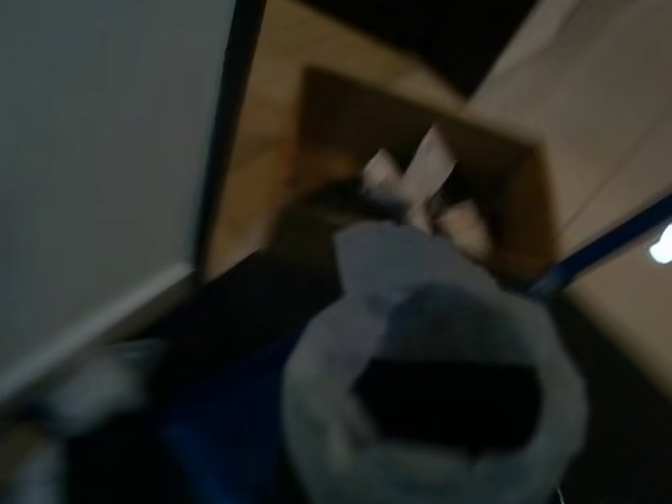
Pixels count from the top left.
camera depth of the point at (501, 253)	92.7 centimeters
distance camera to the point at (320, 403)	9.9 centimeters
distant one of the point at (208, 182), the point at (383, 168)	The point at (383, 168)
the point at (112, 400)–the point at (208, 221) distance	21.9 centimeters
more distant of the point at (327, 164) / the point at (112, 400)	The point at (327, 164)
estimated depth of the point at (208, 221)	62.1 centimeters
